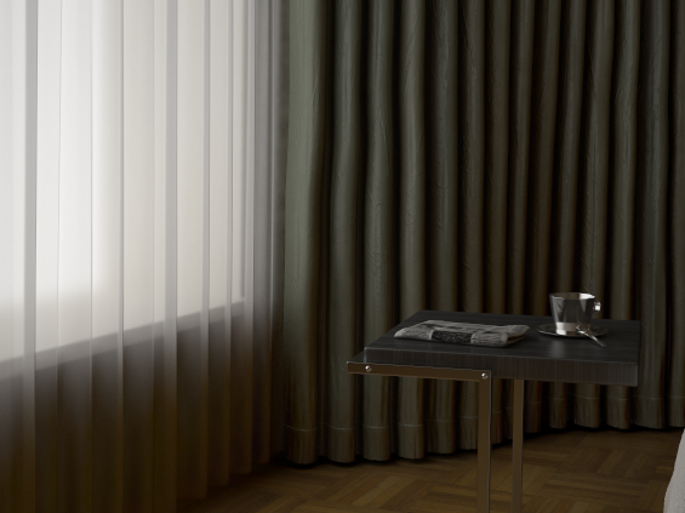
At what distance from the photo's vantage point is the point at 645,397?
3.40 meters

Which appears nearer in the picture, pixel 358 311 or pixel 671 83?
pixel 358 311

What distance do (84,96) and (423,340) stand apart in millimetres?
841

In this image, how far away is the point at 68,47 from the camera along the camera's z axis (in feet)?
7.18

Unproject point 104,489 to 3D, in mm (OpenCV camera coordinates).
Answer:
(-505, 495, 2368)

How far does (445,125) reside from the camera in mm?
3035

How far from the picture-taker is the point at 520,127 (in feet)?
10.4

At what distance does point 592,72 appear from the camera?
3281 millimetres

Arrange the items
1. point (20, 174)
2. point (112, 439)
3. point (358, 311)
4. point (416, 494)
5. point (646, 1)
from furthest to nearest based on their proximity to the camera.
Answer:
point (646, 1) > point (358, 311) > point (416, 494) > point (112, 439) > point (20, 174)

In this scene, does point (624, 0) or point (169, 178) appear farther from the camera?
point (624, 0)

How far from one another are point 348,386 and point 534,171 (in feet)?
2.87

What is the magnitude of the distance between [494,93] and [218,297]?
3.38 ft

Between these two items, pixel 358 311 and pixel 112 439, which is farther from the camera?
pixel 358 311

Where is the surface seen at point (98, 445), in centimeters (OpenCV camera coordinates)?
(-52, 40, 236)

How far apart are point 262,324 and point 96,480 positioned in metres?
0.71

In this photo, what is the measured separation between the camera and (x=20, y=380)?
2.09 metres

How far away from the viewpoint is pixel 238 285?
9.27 ft

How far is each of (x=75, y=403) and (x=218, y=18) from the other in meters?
1.00

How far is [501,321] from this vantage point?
2.37m

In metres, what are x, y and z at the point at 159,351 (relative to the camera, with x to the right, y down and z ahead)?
(-0.42, 0.21, 2.50)

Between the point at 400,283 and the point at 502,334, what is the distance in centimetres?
100

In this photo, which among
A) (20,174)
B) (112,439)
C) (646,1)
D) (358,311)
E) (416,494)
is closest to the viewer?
(20,174)

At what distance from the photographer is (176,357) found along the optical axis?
2531 mm
